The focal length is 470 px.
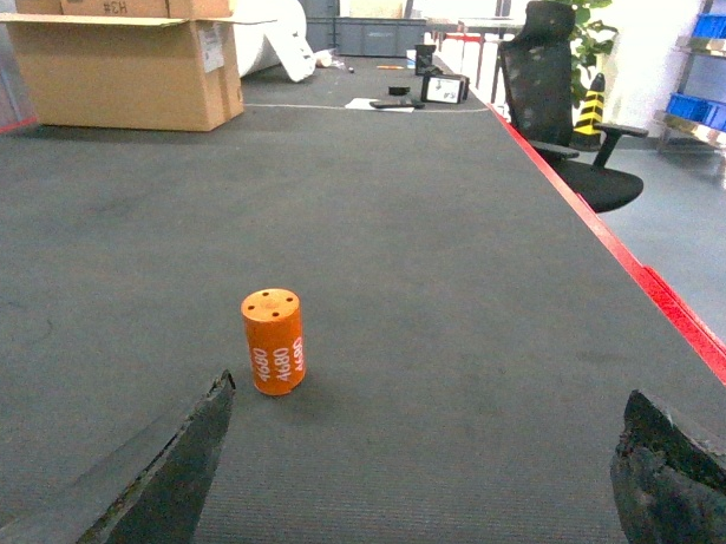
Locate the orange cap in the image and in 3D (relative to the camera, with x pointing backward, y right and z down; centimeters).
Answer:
(273, 340), at (-36.3, -6.9, 5.3)

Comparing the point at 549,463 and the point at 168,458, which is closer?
the point at 168,458

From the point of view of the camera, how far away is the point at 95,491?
0.067 metres

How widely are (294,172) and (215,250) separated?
33.9 centimetres

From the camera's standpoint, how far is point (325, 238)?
0.666 metres

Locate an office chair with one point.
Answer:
[566,102]

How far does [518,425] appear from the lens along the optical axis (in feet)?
1.219

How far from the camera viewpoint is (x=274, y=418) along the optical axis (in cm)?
37.3

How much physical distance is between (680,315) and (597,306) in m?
0.089

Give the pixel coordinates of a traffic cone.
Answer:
[596, 102]

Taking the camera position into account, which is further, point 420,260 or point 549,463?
point 420,260

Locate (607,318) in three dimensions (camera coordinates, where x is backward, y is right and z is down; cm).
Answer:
(-50.6, 26.3, 5.0)

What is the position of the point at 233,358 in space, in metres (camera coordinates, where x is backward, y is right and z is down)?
(-0.434, -0.119, 0.079)

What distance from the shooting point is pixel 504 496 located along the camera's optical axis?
31.9 centimetres

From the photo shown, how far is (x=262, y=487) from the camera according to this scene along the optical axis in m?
0.323

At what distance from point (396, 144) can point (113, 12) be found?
70.8 cm

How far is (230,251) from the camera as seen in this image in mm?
627

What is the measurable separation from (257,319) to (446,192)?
1.861ft

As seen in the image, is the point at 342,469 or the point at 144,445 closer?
the point at 144,445

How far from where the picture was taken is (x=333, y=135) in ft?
3.844
